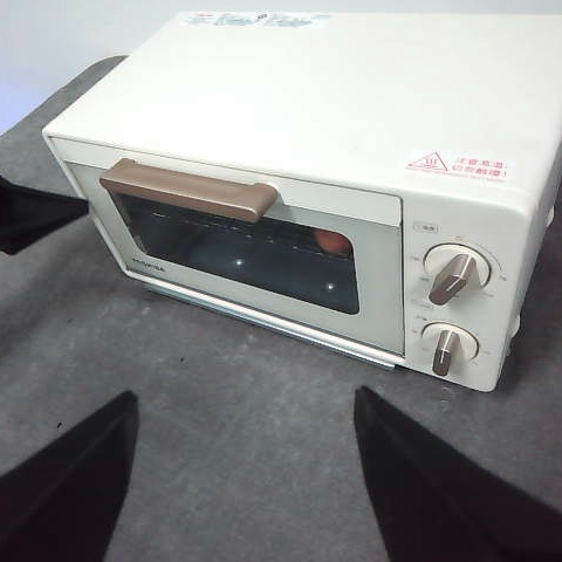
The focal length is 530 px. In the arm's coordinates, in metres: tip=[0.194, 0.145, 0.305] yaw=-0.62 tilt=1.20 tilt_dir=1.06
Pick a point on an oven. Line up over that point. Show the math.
Oven: at (351, 93)
Going straight down, the gripper lands: below the image
Offset right in the image ≈ 0.055 m
Offset up in the image ≈ 0.279 m
Image right, in the arm's axes = (cos(yaw), sin(yaw)) = (cos(-0.62), sin(-0.62)) = (0.814, -0.581)
Image up, in the arm's axes = (-sin(yaw), cos(yaw)) = (0.581, 0.814)
Move = offset right · image right + offset up · image up = 0.055 · (0.814, -0.581) + 0.279 · (0.581, 0.814) = (0.207, 0.195) m
Goal = tip + move = (0.194, 0.145) + (0.207, 0.195) = (0.401, 0.340) m
Length of the move = √(0.207² + 0.195²) = 0.284 m
Lined up before moving (within 0.02 m)? 0.284 ≥ 0.02, so no
